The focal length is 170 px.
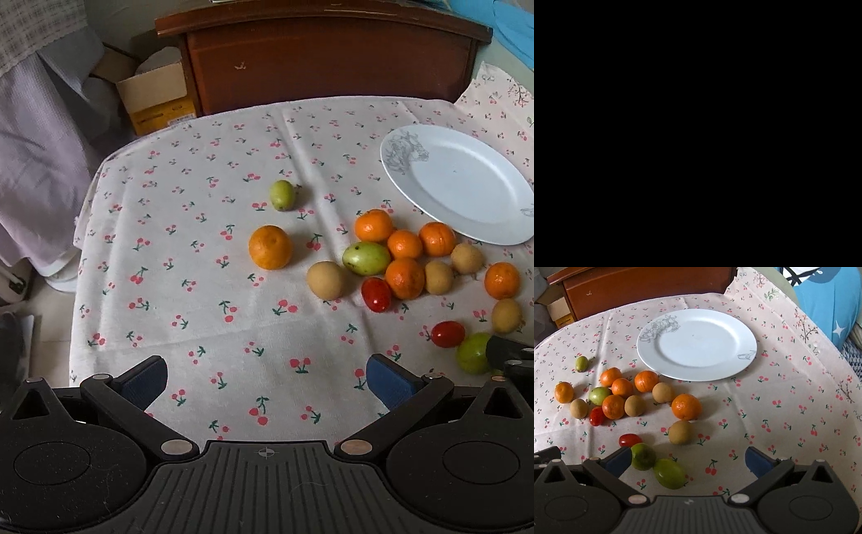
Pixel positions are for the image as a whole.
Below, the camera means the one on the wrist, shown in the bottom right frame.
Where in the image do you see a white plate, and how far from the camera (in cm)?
[696,344], 29.4 cm

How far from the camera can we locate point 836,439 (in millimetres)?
196

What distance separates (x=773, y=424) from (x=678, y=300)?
0.365m

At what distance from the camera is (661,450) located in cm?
19.4

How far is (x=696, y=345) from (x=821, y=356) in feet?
0.708

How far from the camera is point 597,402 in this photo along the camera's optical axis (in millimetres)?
211

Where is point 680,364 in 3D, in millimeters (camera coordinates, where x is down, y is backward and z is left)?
(-54, -262, 26)

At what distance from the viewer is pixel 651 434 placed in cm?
20.4

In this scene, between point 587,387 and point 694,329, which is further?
point 694,329

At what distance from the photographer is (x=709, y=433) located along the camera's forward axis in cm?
20.6

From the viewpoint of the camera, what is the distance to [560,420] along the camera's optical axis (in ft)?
0.680

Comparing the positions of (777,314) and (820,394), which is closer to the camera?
(820,394)

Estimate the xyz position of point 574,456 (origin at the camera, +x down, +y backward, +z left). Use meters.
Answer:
(0.074, -0.179, 0.163)

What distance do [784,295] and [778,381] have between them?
0.555 ft

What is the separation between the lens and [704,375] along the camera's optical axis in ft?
0.795

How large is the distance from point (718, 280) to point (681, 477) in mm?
467

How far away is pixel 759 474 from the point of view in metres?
0.105

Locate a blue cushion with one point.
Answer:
(824, 293)
